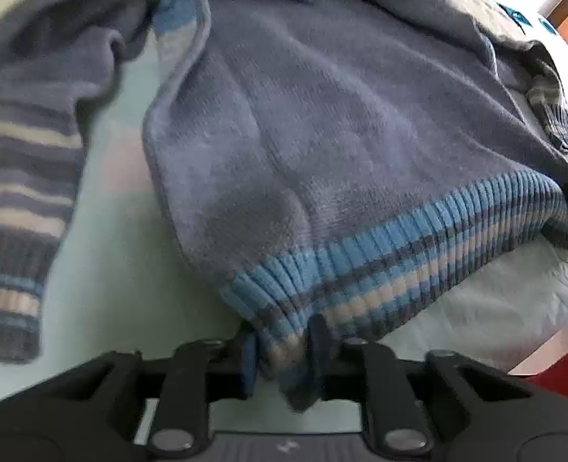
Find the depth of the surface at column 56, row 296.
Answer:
15.9 cm
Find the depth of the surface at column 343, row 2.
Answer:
32.5 cm
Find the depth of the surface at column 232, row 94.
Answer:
23.2 cm
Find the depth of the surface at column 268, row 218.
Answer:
17.4 cm
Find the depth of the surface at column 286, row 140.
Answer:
22.3 cm
